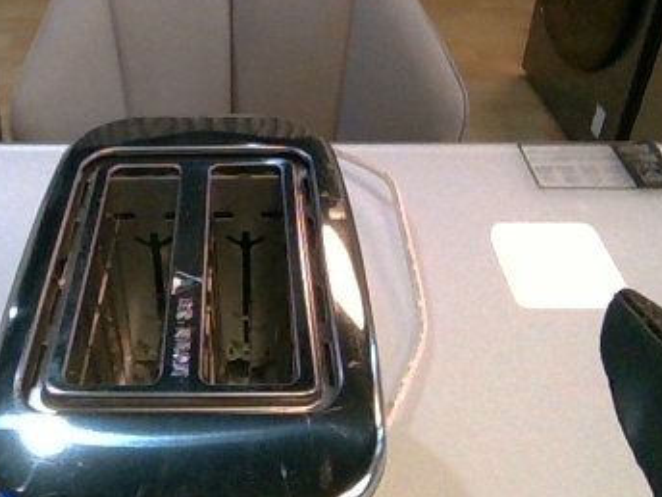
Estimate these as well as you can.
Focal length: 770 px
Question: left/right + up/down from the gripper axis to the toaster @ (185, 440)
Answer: 21 mm to the left, then 156 mm down

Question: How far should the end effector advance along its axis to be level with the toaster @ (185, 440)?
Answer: Around 104 mm

